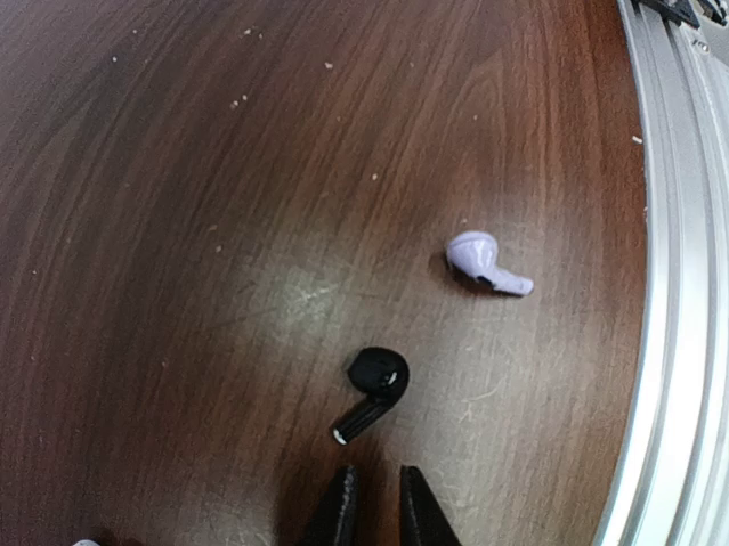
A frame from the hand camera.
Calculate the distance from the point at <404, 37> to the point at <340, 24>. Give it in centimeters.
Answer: Around 3.2 centimeters, point to point.
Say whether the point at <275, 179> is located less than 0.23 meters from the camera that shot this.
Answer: yes
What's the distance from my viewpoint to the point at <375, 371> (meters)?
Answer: About 0.111 meters from the camera.
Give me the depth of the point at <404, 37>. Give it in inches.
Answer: Depth: 6.3 inches.
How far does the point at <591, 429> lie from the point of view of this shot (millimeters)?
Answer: Looks like 114 millimeters.
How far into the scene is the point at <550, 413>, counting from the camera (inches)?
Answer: Close to 4.5 inches.
